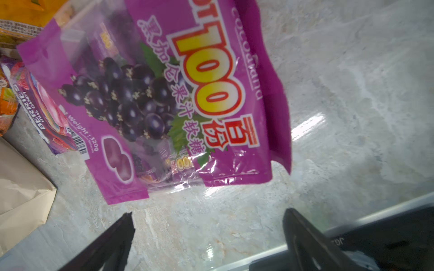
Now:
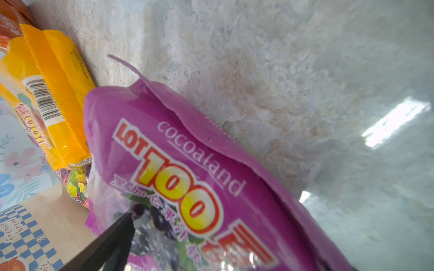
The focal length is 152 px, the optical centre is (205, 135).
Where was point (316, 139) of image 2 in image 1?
[284, 35]
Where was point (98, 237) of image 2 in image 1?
moved
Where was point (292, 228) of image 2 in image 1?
on the gripper
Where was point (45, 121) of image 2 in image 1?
out of view
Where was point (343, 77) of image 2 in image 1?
out of view
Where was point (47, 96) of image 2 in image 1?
out of view
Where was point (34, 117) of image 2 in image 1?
out of view
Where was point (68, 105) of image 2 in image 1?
out of view
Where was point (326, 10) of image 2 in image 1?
out of view
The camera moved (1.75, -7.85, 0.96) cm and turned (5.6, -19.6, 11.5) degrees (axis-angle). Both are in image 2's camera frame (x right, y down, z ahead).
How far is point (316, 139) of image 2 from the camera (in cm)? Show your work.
In image 1: (284, 35)
Lens distortion: small, but non-square pixels can throw off triangulation
Estimated depth ≈ 9.0 cm
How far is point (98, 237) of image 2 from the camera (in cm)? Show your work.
In image 1: it moved, so can't triangulate
Estimated depth ≈ 7.1 cm
